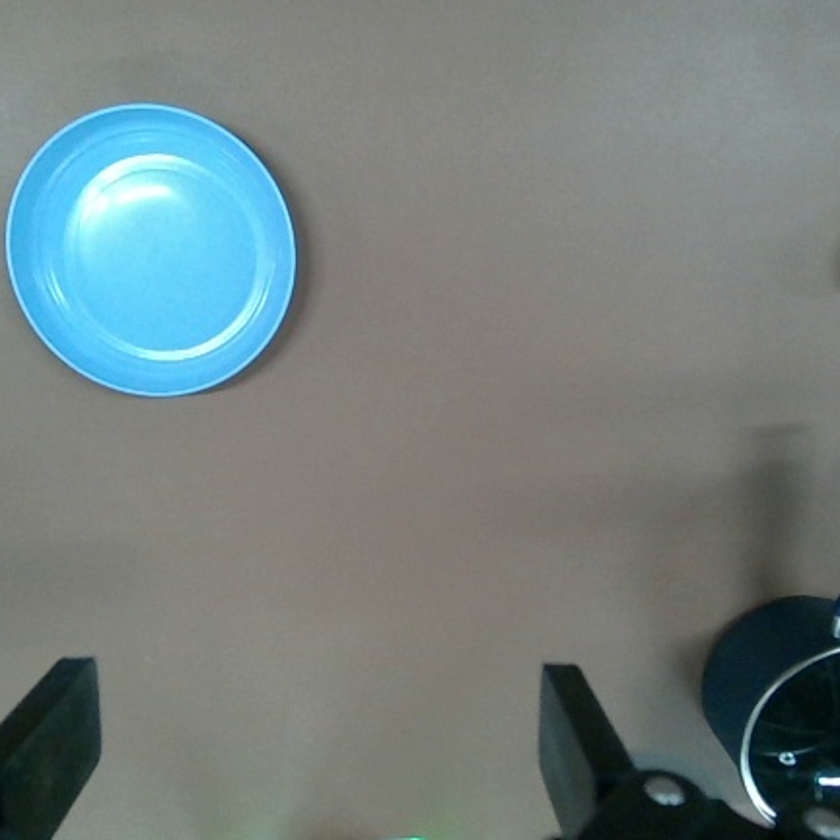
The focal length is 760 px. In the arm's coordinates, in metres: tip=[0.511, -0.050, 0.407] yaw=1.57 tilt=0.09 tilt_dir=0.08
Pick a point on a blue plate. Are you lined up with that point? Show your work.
Blue plate: pixel (152, 259)
Going straight down, the gripper lands at: (352, 377)
Offset right in the image ≈ -0.142 m
Offset up in the image ≈ 0.090 m
Image right, in the arm's axes = (cos(yaw), sin(yaw)) = (cos(1.57), sin(1.57)) = (0.001, 1.000)
Image up, in the arm's axes = (-sin(yaw), cos(yaw)) = (-1.000, 0.001)
Move = offset right × image right + offset up × image up = -0.142 × (0.001, 1.000) + 0.090 × (-1.000, 0.001) = (-0.090, -0.142) m
Target = tip + move = (0.511, -0.050) + (-0.090, -0.142) = (0.421, -0.192) m
Distance to move = √((-0.090)² + (-0.142)²) = 0.168 m
Lined up (within 0.02 m)? 0.168 ≥ 0.02, so no
